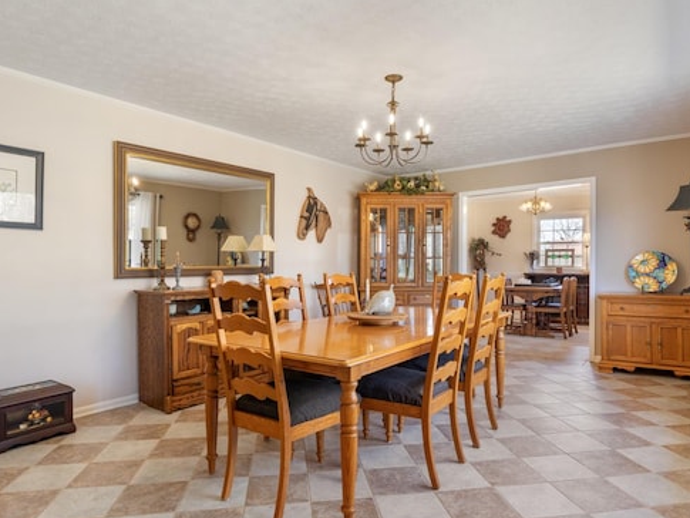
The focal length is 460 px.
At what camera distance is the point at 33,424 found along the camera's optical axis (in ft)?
9.21

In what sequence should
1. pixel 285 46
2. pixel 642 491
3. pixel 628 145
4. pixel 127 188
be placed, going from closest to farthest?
1. pixel 642 491
2. pixel 285 46
3. pixel 127 188
4. pixel 628 145

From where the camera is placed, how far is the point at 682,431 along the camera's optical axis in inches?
116

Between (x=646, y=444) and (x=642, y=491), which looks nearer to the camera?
(x=642, y=491)

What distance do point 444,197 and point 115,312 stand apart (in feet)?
12.7

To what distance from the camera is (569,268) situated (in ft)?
28.3

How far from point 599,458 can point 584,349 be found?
3558mm

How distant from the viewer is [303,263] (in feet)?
17.1

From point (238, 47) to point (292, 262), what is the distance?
8.88 feet

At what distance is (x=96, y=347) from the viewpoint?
343cm

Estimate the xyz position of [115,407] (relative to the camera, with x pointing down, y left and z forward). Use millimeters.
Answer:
(1138, 1749, 3494)

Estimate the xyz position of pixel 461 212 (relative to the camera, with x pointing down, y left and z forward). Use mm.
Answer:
(-601, -1523, 5939)

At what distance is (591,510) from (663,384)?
2.73 metres

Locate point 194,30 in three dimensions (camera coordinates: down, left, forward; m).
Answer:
(-1.23, 0.81, 2.48)

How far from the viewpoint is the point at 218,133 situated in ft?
14.0

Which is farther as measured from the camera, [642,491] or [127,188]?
[127,188]

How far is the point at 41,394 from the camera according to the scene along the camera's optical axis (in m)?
2.85

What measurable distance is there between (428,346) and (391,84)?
1.85 m

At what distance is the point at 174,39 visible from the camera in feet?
8.47

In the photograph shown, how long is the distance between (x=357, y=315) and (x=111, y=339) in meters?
2.01

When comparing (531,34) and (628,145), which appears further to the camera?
(628,145)

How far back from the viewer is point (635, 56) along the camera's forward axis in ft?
9.02

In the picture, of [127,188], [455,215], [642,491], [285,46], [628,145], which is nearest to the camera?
[642,491]
